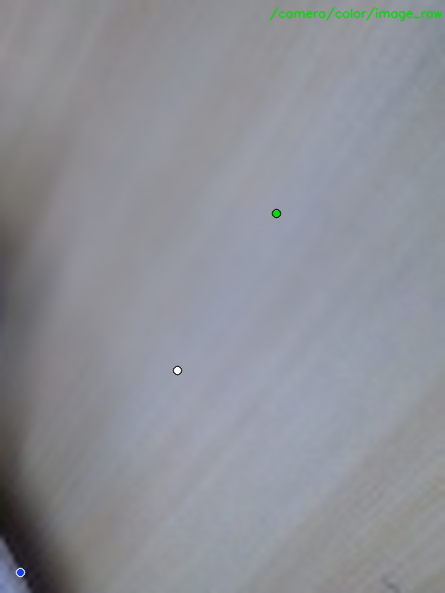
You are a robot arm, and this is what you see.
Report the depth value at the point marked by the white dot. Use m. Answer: Approx. 0.174 meters
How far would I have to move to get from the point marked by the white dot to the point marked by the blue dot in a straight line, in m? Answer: Approx. 0.059 meters
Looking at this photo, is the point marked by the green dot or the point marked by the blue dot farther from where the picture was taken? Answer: The point marked by the blue dot
